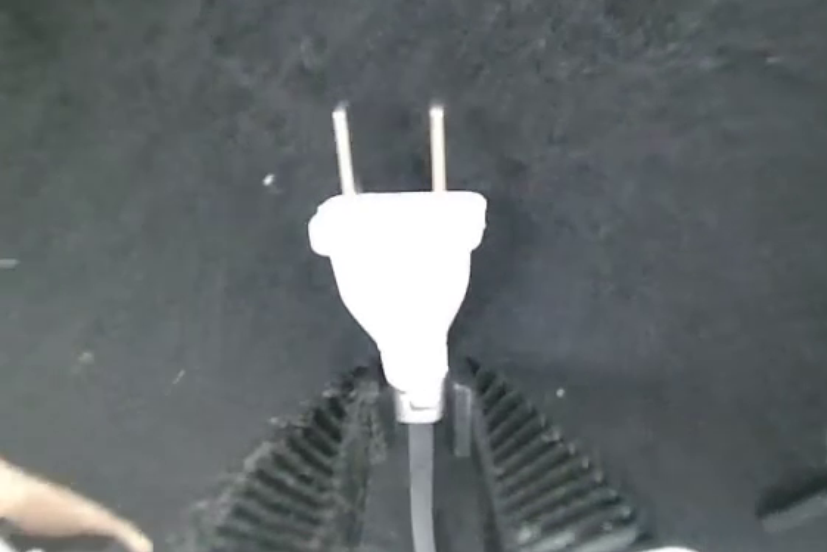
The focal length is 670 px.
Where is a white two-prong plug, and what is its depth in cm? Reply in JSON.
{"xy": [398, 247], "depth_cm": 10.2}
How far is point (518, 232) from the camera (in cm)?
11.2
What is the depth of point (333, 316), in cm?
12.2
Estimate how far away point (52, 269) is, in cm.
12.1
